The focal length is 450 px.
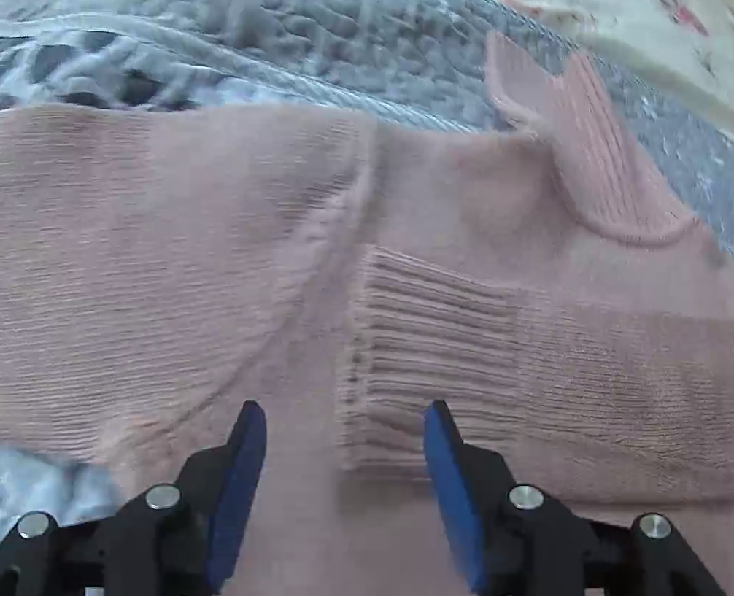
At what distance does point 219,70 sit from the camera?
0.674ft

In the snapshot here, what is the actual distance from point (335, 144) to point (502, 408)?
14.0cm

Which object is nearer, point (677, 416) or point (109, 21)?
point (109, 21)

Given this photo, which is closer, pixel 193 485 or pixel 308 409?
pixel 193 485

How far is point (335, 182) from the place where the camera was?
0.643 feet

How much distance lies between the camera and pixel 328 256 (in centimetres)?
18.2

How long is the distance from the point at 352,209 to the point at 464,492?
0.453 feet

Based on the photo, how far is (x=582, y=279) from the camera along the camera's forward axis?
22.7 centimetres

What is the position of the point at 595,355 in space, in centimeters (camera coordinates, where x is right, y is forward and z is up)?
(11.8, 20.8, -2.9)

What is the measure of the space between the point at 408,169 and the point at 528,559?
183 millimetres

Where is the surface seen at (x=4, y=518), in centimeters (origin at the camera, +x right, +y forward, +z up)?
(-12.8, 10.6, -7.9)

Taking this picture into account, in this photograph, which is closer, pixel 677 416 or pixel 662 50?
pixel 677 416

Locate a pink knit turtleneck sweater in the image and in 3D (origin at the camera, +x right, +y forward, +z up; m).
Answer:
[436, 206], at (0.034, 0.211, 0.044)

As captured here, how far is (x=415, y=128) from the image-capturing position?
22.5cm

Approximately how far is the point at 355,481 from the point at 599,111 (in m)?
0.28

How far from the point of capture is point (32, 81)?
155mm

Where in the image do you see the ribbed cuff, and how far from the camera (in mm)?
(415, 366), 176 mm

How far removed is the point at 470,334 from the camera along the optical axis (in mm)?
190

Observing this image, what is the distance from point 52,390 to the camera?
0.410 ft
